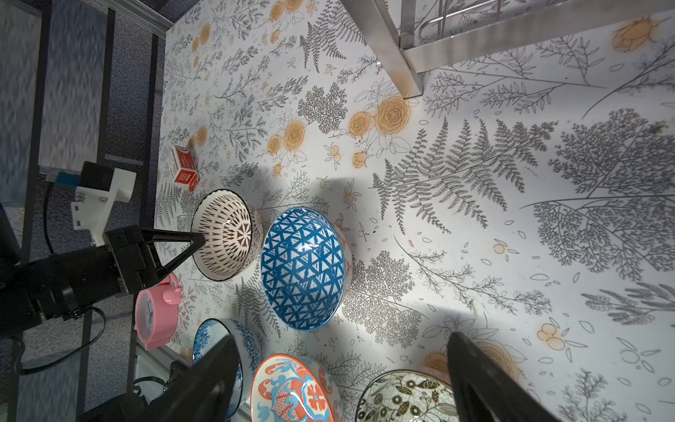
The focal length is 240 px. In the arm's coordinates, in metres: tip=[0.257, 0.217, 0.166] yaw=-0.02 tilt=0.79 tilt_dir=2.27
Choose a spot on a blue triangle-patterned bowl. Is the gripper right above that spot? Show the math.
Blue triangle-patterned bowl: at (306, 260)
Spot straight below the gripper: (433, 285)
Error right in the image ~ -0.147 m
Error up in the image ~ 0.015 m
Image right, in the arm's axes = (cos(yaw), sin(yaw)) = (cos(-0.02), sin(-0.02)) = (1.000, -0.020)
Image up, in the arm's axes = (-sin(yaw), cos(yaw)) = (0.020, 1.000)
Move = error right * image right + error up * image up = -0.147 * (1.000, -0.020) + 0.015 * (0.020, 1.000) = (-0.147, 0.018) m
Target = tip + move = (0.257, 0.217) + (-0.147, 0.018) = (0.110, 0.235) m
Distance to move = sqrt((-0.147)**2 + 0.018**2) = 0.148 m
Lined up (within 0.02 m)? 0.148 >= 0.02, so no
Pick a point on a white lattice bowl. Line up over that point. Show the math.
White lattice bowl: at (228, 222)
Spot straight below the gripper: (433, 285)
Error right in the image ~ -0.289 m
Error up in the image ~ 0.062 m
Image right, in the arm's axes = (cos(yaw), sin(yaw)) = (cos(-0.02), sin(-0.02)) = (1.000, -0.020)
Image up, in the arm's axes = (-sin(yaw), cos(yaw)) = (0.020, 1.000)
Move = error right * image right + error up * image up = -0.289 * (1.000, -0.020) + 0.062 * (0.020, 1.000) = (-0.288, 0.068) m
Target = tip + move = (0.257, 0.217) + (-0.288, 0.068) = (-0.031, 0.285) m
Distance to move = sqrt((-0.288)**2 + 0.068**2) = 0.296 m
Lined up before the move (within 0.02 m)? 0.296 >= 0.02, so no
